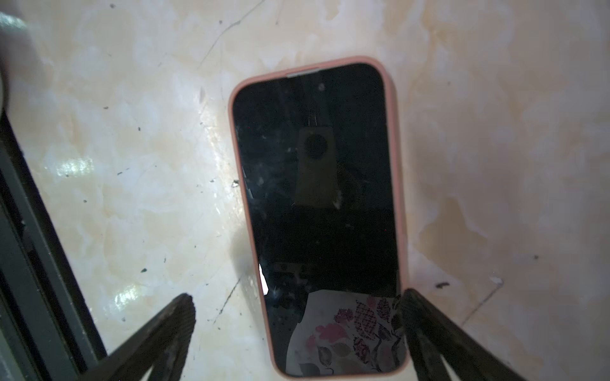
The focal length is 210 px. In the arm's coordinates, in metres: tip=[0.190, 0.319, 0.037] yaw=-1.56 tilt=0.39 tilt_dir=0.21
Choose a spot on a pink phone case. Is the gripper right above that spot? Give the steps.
Pink phone case: at (359, 57)
Going straight down, the gripper lands at: (295, 284)
Error right in the picture ≈ 0.029 m
Error up in the picture ≈ 0.103 m
Picture right, in the arm's axes = (cos(yaw), sin(yaw)) = (cos(-1.56), sin(-1.56)) = (0.011, -1.000)
Picture up, in the arm's axes = (-sin(yaw), cos(yaw)) = (1.000, 0.011)
Move = error right · picture right + error up · picture up = 0.029 · (0.011, -1.000) + 0.103 · (1.000, 0.011) = (0.103, -0.028) m
Goal = tip + move = (0.190, 0.319) + (0.103, -0.028) = (0.293, 0.291) m
Length of the move = √(0.103² + (-0.028)²) = 0.107 m
Lined up (within 0.02 m)? 0.107 ≥ 0.02, so no
